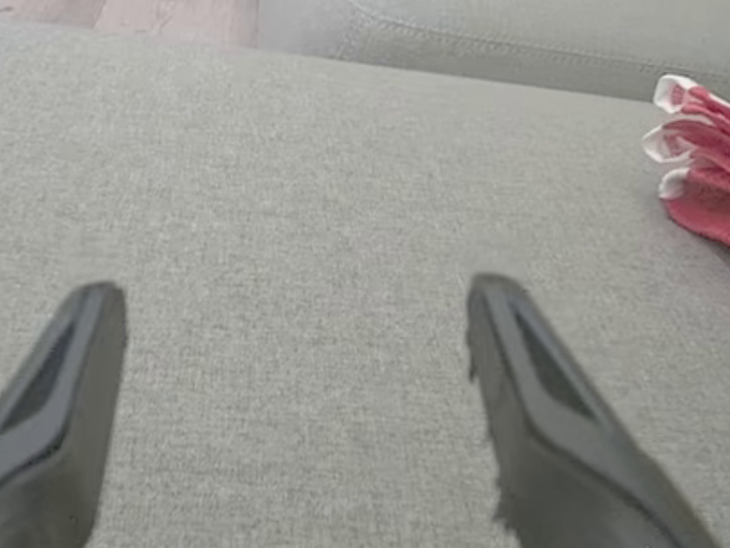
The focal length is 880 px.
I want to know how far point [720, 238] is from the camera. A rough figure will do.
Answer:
36 centimeters
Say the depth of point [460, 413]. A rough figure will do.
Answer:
27 centimeters
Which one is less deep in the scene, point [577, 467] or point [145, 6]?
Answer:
point [577, 467]
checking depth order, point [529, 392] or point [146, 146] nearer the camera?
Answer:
point [529, 392]
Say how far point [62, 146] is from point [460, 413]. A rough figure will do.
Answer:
19 centimeters
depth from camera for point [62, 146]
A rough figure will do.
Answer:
34 centimeters
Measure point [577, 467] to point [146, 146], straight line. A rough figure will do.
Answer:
31 centimeters
